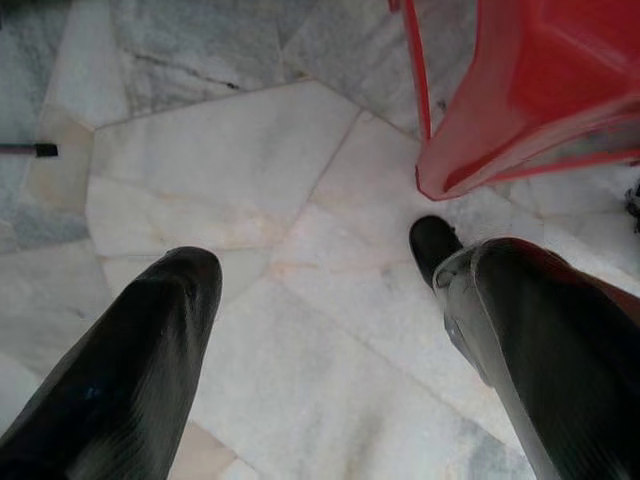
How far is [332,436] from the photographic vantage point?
2.246 ft

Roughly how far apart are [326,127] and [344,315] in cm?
30.3

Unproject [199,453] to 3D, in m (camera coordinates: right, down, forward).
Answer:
(-0.230, 0.398, 0.738)

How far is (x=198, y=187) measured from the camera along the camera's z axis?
2.254 feet

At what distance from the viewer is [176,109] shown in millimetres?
681

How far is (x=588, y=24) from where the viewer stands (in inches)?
6.64

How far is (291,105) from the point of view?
645 mm

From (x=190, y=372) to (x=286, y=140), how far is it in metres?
0.599

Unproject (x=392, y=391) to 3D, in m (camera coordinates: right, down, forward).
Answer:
(0.111, 0.252, 0.658)

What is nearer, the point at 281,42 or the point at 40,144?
the point at 281,42

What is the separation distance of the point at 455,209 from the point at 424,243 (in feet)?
0.243

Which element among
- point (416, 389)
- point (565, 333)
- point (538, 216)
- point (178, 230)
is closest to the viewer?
point (565, 333)

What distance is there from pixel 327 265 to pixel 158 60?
1.464 feet

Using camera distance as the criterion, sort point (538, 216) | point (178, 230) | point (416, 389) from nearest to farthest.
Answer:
point (538, 216) → point (416, 389) → point (178, 230)

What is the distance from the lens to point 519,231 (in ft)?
1.998

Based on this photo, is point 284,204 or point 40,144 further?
point 40,144

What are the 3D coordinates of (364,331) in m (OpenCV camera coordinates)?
(0.065, 0.153, 0.658)

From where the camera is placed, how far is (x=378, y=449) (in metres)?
0.672

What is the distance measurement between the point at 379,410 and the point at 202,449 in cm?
33.9

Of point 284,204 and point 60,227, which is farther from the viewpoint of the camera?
point 60,227

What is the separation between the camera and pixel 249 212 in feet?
2.215

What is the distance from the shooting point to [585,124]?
0.668 ft

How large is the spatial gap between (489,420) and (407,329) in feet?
0.629
